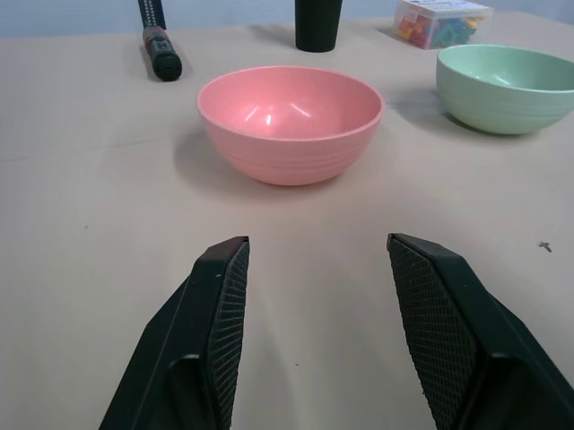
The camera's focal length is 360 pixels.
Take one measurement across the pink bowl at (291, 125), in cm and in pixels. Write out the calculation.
Physical size ≈ 11.1 cm
Endpoints: (204, 125), (376, 125)
Size in pixels = 376 - 204 = 172 px
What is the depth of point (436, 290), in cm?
7.1
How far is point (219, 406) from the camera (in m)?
0.064
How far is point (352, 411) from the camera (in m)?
0.141
